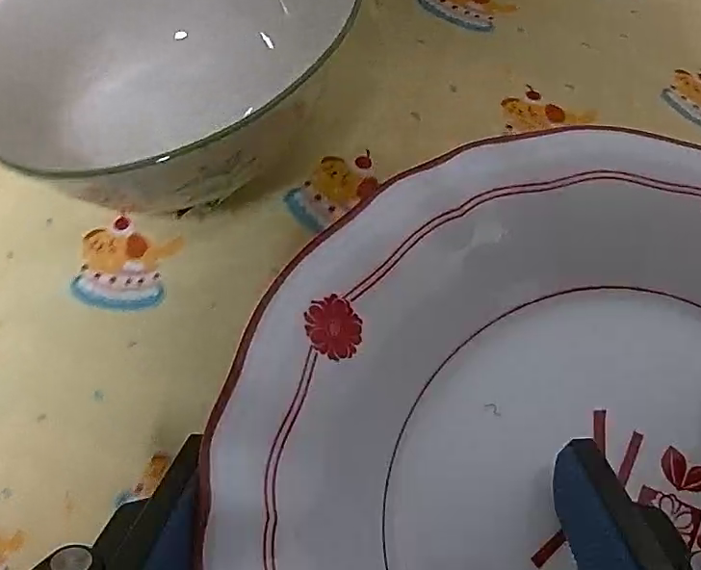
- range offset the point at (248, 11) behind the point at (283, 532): 0.094 m
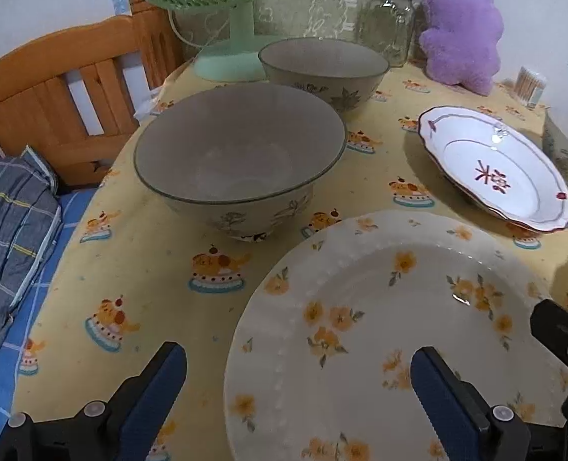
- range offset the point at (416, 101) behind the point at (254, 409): 0.230 m
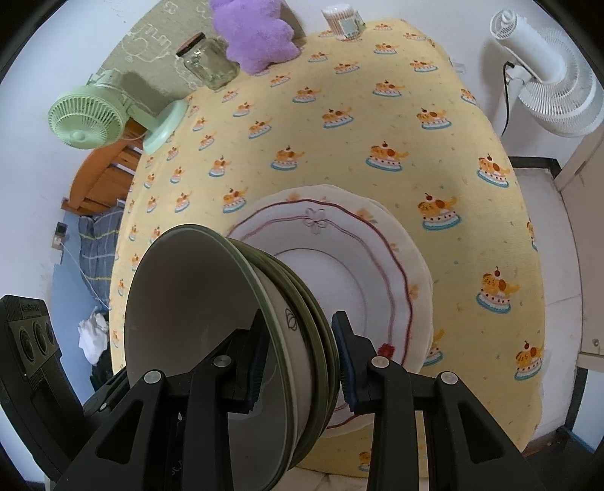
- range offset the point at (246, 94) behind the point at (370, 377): 0.261 m
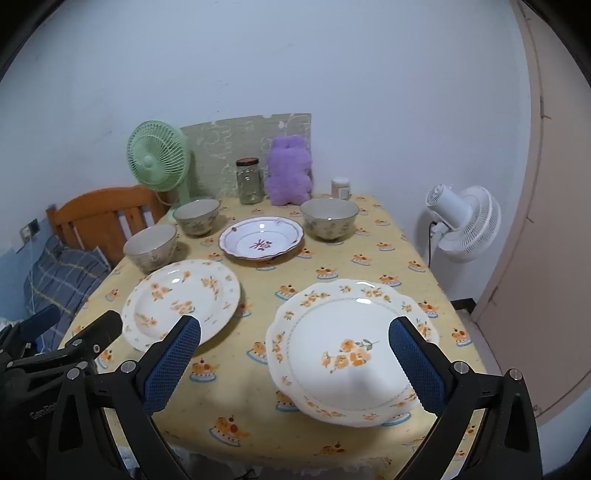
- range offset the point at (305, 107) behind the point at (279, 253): 0.210 m
